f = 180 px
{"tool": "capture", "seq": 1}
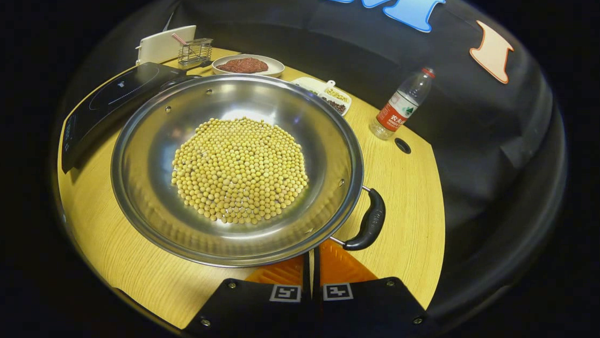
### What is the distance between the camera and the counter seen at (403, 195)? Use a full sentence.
The depth of the counter seen at (403, 195) is 26.7cm.

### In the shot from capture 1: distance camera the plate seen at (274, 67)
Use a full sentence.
The camera's distance to the plate seen at (274, 67) comes out to 43.2cm.

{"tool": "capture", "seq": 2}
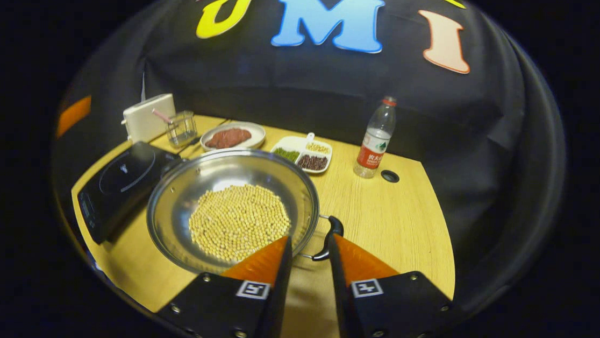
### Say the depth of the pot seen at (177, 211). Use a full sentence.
The pot seen at (177, 211) appears at a camera distance of 23.1cm.

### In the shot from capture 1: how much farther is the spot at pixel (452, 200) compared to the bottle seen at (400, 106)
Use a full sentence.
The front-to-back separation from the bottle seen at (400, 106) back to the spot at pixel (452, 200) is 16.5cm.

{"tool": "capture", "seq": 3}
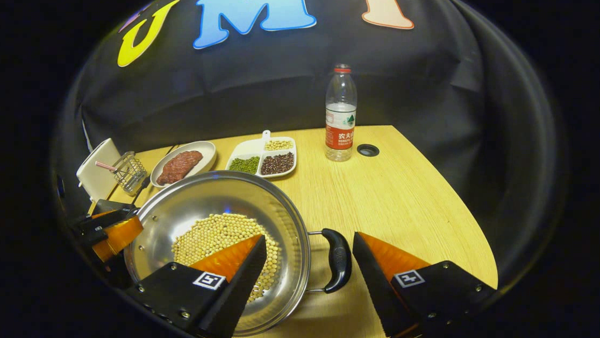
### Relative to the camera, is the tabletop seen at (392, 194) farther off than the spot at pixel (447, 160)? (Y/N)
N

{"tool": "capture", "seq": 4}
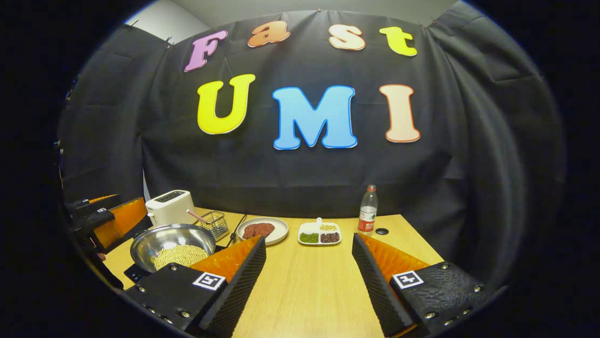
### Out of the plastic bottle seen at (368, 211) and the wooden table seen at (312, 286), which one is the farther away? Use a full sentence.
Of the plastic bottle seen at (368, 211) and the wooden table seen at (312, 286), the more distant from the viewpoint is the plastic bottle.

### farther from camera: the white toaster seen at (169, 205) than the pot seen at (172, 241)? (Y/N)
Y

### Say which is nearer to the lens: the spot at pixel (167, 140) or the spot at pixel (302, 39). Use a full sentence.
For the spot at pixel (167, 140) versus the spot at pixel (302, 39), closer to the camera is the spot at pixel (302, 39).

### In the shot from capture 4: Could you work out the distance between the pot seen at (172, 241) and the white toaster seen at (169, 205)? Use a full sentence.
Going straight from the pot seen at (172, 241) to the white toaster seen at (169, 205) covers 17.4cm.

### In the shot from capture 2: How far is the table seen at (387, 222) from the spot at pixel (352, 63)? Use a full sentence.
The vector from the table seen at (387, 222) to the spot at pixel (352, 63) has a length of 48.3cm.

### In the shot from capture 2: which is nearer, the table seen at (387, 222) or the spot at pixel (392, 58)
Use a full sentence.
For the table seen at (387, 222) versus the spot at pixel (392, 58), closer to the camera is the table seen at (387, 222).

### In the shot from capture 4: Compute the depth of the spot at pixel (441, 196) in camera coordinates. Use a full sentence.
Relative to the camera, the spot at pixel (441, 196) sits at a depth of 62.1cm.

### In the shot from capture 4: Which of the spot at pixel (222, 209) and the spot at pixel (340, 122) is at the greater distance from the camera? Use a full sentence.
From the camera's viewpoint, the farther of the spot at pixel (222, 209) and the spot at pixel (340, 122) is the spot at pixel (222, 209).

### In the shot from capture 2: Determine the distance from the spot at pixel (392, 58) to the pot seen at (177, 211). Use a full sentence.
A string stretched from the spot at pixel (392, 58) to the pot seen at (177, 211) would measure 65.9cm.

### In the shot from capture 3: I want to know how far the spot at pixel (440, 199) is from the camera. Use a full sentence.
From the lens, the spot at pixel (440, 199) is about 23.6cm away.

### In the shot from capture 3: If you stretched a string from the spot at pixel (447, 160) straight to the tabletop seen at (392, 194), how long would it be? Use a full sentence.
The segment joining the spot at pixel (447, 160) and the tabletop seen at (392, 194) has a length of 44.4cm.

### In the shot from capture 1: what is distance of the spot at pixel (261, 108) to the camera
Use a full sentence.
Relative to the camera, the spot at pixel (261, 108) sits at a depth of 22.6cm.

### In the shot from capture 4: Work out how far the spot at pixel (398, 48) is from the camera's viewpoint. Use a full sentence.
Measured from the camera, the spot at pixel (398, 48) is 59.0cm away.

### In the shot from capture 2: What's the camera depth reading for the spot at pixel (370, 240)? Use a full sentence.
The z-distance from the camera to the spot at pixel (370, 240) is 25.6cm.

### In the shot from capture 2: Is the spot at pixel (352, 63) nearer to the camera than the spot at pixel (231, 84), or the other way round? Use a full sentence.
Comparing the spot at pixel (231, 84) with the spot at pixel (352, 63), the nearer to the camera is the spot at pixel (352, 63).

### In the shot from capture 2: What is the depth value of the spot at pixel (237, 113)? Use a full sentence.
The distance from the camera to the spot at pixel (237, 113) is 62.2cm.

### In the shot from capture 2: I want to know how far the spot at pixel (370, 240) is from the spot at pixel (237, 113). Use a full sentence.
The distance of the spot at pixel (370, 240) from the spot at pixel (237, 113) is about 65.1cm.

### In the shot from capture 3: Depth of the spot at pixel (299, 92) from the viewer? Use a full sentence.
The depth at the spot at pixel (299, 92) is 42.5cm.

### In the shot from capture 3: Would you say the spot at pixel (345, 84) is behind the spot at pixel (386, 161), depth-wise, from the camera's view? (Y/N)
N

